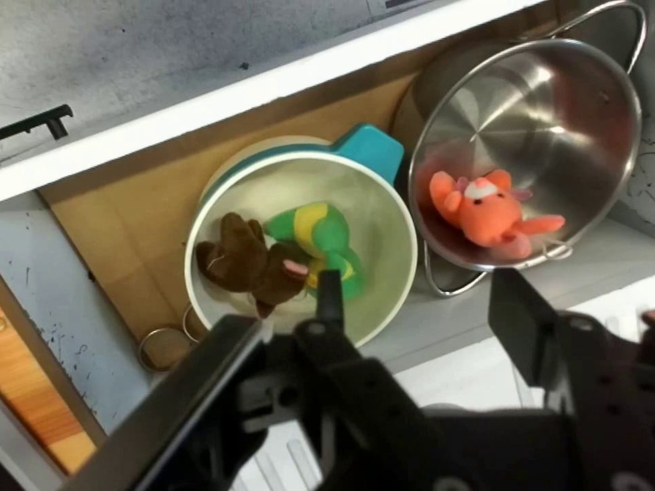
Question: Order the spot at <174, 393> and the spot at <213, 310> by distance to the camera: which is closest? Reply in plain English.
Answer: The spot at <174, 393> is in front.

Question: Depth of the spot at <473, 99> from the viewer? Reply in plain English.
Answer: Around 28.9cm.

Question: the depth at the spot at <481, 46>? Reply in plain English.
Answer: That's 25.7cm.

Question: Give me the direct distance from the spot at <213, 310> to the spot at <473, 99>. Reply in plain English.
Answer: Straight line: 19.0cm.

